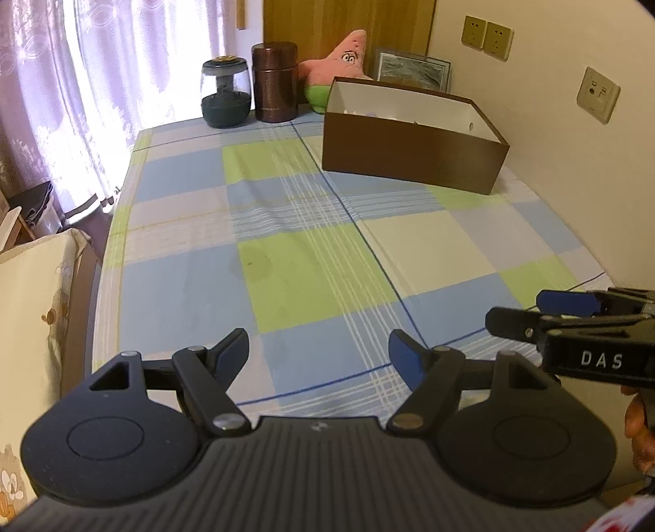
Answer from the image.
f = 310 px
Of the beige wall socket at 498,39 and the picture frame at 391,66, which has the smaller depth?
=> the beige wall socket
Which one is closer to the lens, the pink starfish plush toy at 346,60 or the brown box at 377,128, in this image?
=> the brown box
